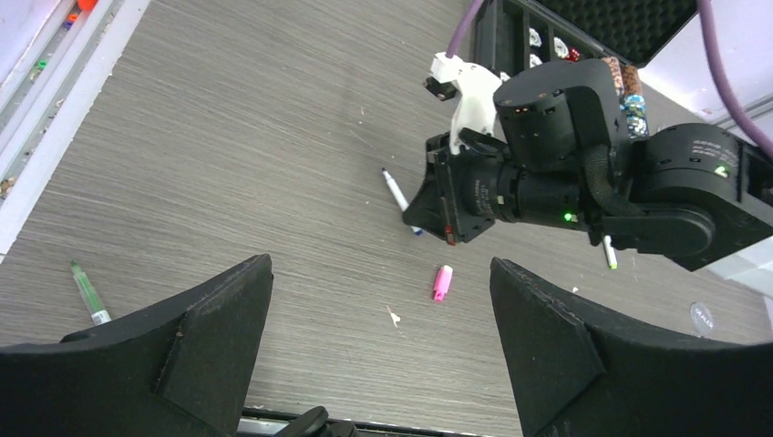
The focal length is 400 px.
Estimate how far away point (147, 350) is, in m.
0.07
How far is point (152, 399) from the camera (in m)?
0.07
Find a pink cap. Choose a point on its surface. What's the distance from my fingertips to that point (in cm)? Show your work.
Where the fingertips would meet: at (379, 268), depth: about 14.9 cm
Pink cap: at (441, 287), depth: about 42.8 cm
Ahead = object depth - fingertip depth = 42.8 - 14.9 = 27.9 cm
Right of the fingertips: about 6.3 cm
Down from the fingertips: about 5.4 cm
Straight-line distance = sqrt(ahead^2 + right^2 + down^2) = sqrt(27.9^2 + 6.3^2 + 5.4^2) = 29.1 cm
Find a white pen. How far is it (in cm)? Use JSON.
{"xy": [387, 177], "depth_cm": 45.4}
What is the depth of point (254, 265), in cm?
13.4
